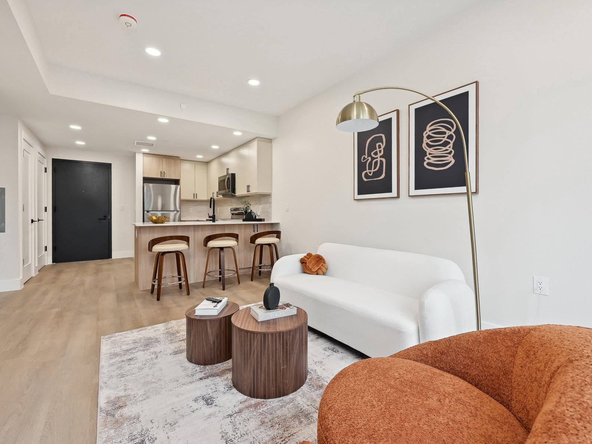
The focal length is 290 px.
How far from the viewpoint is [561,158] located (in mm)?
1903

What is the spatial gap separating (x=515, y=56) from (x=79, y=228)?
7.68 meters

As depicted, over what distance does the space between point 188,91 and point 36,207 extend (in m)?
3.59

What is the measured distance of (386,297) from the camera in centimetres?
223

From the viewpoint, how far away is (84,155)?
247 inches

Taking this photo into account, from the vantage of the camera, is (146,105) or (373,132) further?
(146,105)

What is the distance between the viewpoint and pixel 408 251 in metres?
2.82

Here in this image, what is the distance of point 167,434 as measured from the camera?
138 centimetres

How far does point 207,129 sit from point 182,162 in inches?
110

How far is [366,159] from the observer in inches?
127

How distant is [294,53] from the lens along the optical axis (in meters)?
3.04

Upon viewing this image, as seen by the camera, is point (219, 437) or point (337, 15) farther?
point (337, 15)

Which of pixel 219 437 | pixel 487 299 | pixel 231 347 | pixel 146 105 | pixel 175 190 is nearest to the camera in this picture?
pixel 219 437

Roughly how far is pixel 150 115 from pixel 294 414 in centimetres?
397

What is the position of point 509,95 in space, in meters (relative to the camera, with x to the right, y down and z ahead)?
(1.59, -0.94, 2.13)

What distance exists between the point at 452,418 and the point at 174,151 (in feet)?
21.5

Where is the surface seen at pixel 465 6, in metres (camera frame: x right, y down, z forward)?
(1.39, -1.76, 2.35)

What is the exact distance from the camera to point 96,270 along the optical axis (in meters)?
5.27

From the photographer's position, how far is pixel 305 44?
2.88 m

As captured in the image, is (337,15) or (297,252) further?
(297,252)

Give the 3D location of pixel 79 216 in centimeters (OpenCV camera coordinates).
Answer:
(-468, -12, 627)

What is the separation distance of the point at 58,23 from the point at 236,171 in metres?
3.44

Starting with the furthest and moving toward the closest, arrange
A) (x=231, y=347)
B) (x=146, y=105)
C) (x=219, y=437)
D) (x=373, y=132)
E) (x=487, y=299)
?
(x=146, y=105) → (x=373, y=132) → (x=487, y=299) → (x=231, y=347) → (x=219, y=437)
